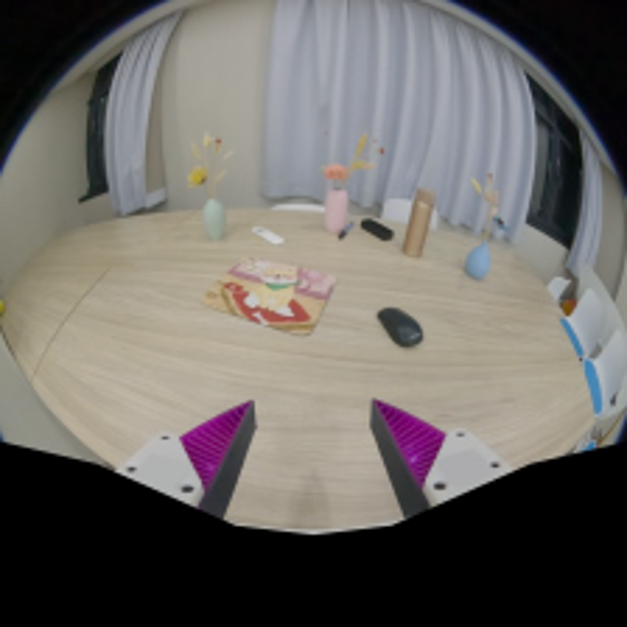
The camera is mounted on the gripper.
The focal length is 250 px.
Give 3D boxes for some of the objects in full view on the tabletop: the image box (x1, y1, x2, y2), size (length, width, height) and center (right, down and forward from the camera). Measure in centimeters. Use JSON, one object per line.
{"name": "black computer mouse", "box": [378, 308, 423, 347], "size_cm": [9.6, 5.5, 3.2], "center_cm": [16.6, 2.6, 45.0]}

